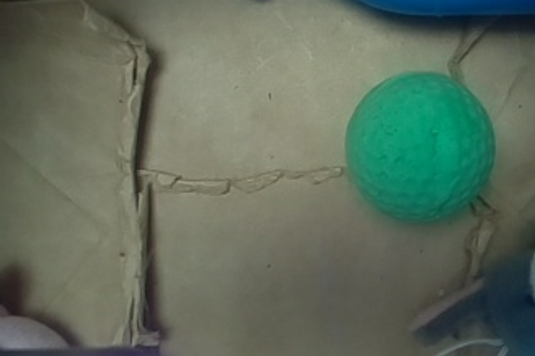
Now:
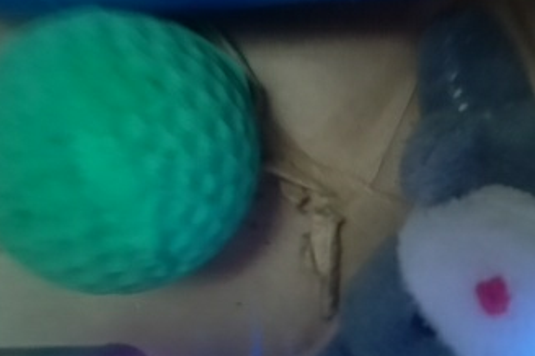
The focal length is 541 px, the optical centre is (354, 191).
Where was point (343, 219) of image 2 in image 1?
[497, 227]
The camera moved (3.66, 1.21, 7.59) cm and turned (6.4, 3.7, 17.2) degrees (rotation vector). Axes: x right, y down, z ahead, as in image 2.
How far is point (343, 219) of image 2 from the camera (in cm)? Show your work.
In image 1: (497, 227)
Lens distortion: small
With the camera's turn undone = (497, 227) rotated by (-6.4, -3.7, -17.2) degrees = (475, 248)
Parallax in x = 475 - 343 = 132 px
Pixels from centre = 475 - 354 = 121 px
Depth = (focal length * move right - pixels from centre * move ahead) / parallax = (541 * 3.66 - 121 * 7.59) / 132 = (1980.06 - 918.39) / 132 = 1061.67 / 132 = 8.0 cm
